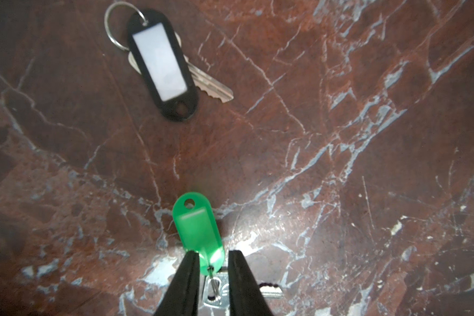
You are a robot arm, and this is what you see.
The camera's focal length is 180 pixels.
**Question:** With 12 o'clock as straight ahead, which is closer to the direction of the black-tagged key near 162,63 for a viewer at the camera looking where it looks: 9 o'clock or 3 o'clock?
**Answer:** 9 o'clock

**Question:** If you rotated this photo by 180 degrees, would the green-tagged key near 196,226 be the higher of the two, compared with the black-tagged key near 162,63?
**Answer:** yes

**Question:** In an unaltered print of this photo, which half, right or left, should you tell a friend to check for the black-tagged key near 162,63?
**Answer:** left

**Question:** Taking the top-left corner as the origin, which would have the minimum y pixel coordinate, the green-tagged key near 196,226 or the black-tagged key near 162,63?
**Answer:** the black-tagged key

